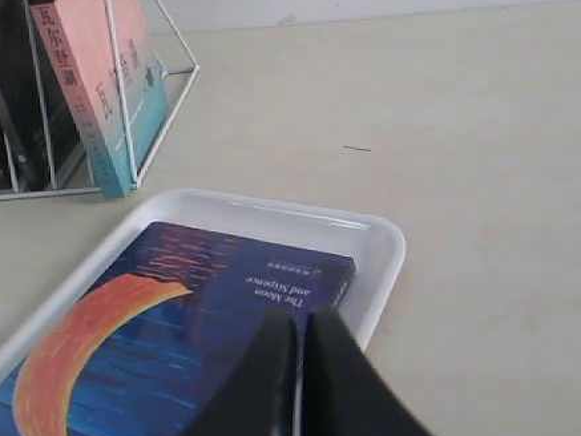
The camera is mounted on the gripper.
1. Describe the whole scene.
A dark blue book with an orange crescent shape on its cover lies in a white tray on a pale tabletop. Behind it on the left, a white wire rack holds a pink-and-teal book upright beside something dark. Blurry dark gripper fingers reach in from the bottom edge.
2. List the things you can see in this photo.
A white tray with a dark blue book in it, a white wire rack holding a pink-and-teal book and something dark, a pale tabletop, and dark gripper fingers.
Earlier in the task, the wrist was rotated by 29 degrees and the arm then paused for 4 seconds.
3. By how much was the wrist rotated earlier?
29 degrees
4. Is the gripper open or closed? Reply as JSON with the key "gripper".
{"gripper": "closed"}
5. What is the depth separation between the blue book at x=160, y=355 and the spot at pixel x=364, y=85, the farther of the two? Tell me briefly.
By about 0.207 m.
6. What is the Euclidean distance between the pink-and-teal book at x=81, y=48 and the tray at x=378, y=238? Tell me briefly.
roughly 0.227 m
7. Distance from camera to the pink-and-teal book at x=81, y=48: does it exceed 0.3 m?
Yes.
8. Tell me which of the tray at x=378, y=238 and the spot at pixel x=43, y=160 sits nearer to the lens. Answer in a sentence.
The closer one is the tray at x=378, y=238.
